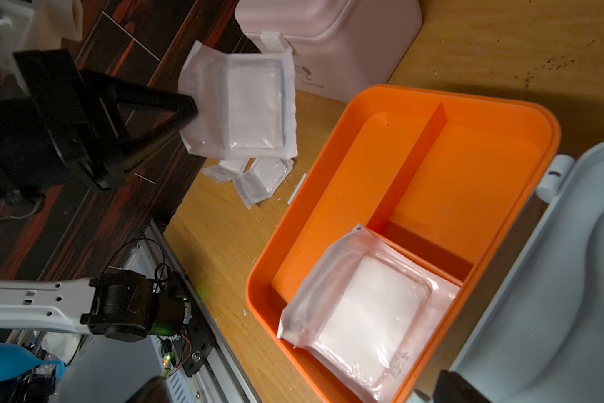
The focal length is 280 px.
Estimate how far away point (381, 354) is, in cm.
19.0
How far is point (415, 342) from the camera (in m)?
0.185
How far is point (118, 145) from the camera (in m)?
0.202
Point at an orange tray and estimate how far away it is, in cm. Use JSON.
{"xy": [430, 166], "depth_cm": 22.0}
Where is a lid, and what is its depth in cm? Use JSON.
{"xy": [577, 354], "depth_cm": 14.6}
